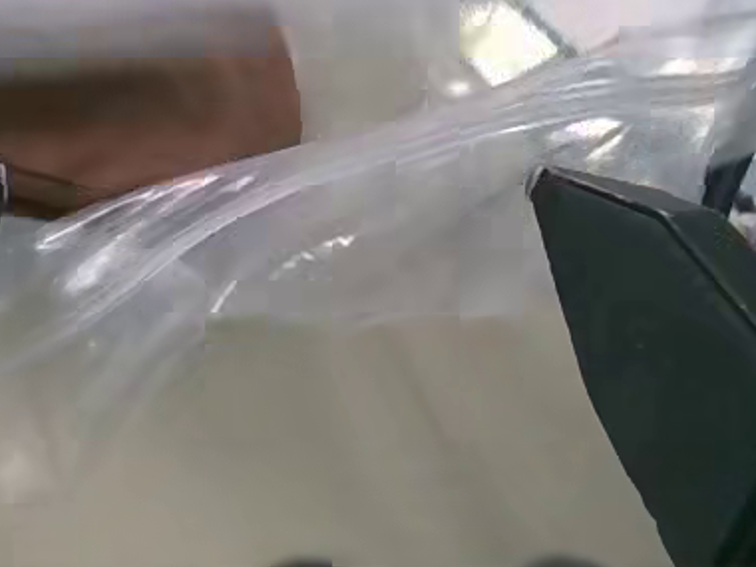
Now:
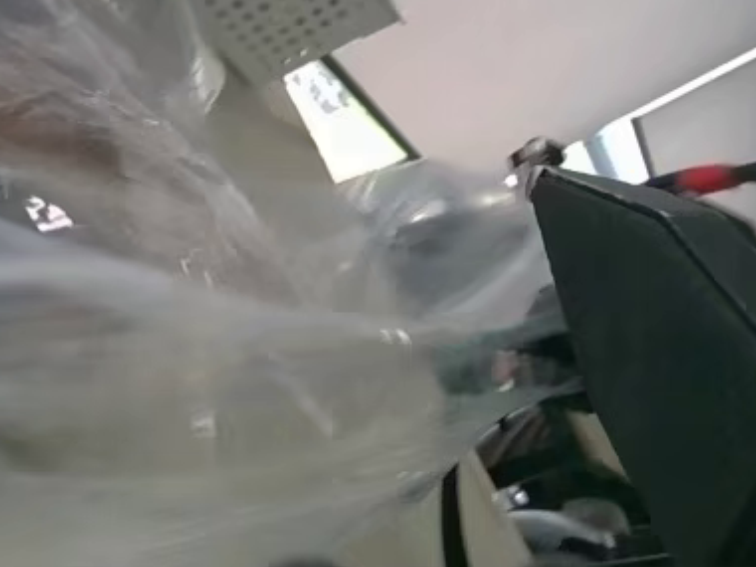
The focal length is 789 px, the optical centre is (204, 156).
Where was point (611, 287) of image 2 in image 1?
on the gripper
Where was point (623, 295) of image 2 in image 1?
on the gripper
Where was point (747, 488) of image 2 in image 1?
on the gripper
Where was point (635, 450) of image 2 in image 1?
on the gripper
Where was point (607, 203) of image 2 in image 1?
on the gripper
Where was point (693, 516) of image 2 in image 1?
on the gripper
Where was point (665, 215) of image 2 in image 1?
on the gripper
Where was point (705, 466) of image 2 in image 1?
on the gripper
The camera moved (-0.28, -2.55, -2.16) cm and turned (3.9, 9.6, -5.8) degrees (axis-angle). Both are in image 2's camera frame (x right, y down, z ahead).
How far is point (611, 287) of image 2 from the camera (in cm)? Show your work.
Same point in image 1: it moves with the camera, so can't triangulate
Depth by eye ≈ 8.8 cm
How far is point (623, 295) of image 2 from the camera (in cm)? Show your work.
Same point in image 1: it moves with the camera, so can't triangulate
Depth by eye ≈ 8.6 cm
